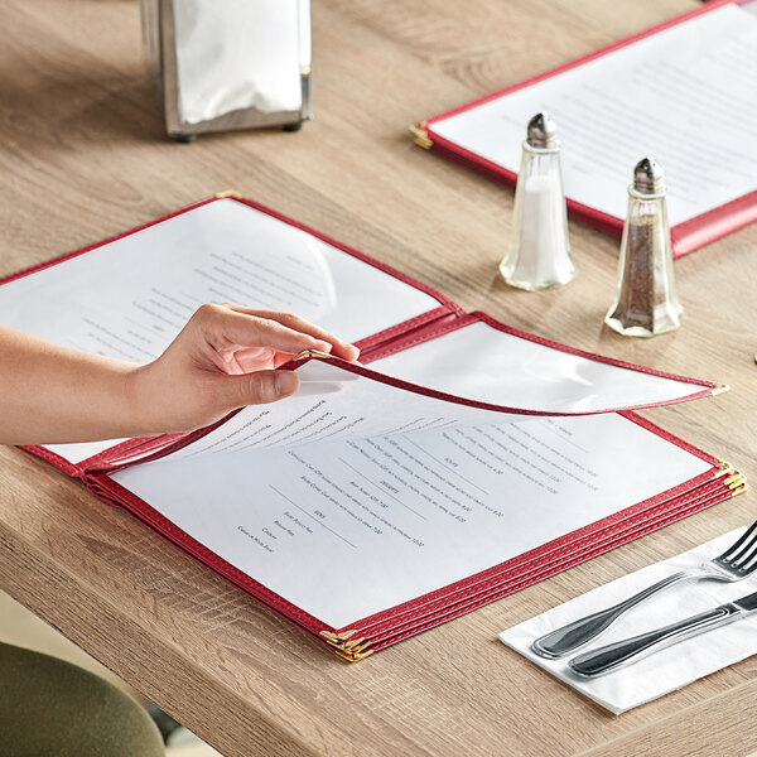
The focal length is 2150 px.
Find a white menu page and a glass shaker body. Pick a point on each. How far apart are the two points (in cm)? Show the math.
White menu page: pixel (395, 488), depth ~ 119.9 cm
Glass shaker body: pixel (539, 225), depth ~ 136.3 cm
Difference in the image plane ~ 18.4 cm
Depth difference = 136.3 - 119.9 = 16.4 cm
Total distance = sqrt(difference in the image plane**2 + depth difference**2) = sqrt(18.4**2 + 16.4**2) = 24.6 cm
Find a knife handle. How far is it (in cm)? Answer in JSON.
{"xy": [650, 642], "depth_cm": 108.8}
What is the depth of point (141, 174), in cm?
154.0
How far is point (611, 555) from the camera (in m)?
1.150
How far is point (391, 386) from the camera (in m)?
1.108
